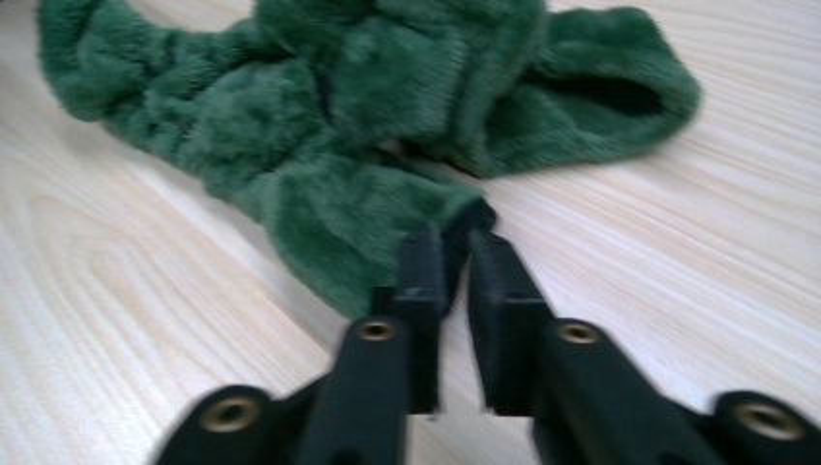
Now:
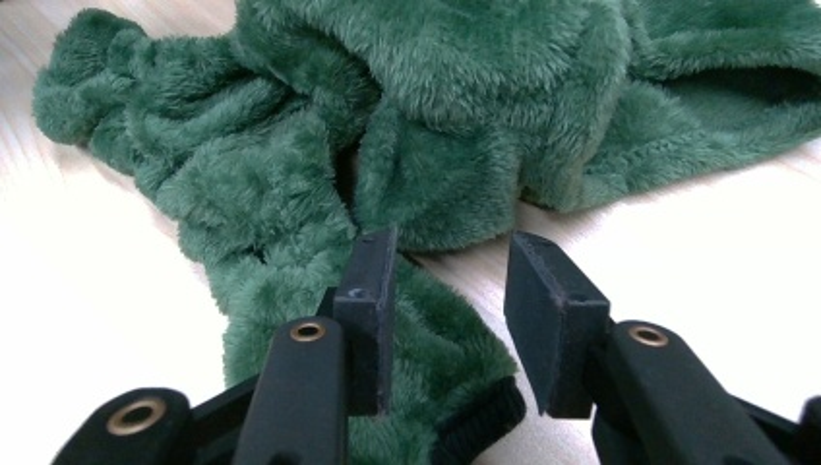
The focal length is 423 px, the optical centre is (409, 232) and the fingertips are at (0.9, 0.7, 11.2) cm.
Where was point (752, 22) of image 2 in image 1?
[614, 43]
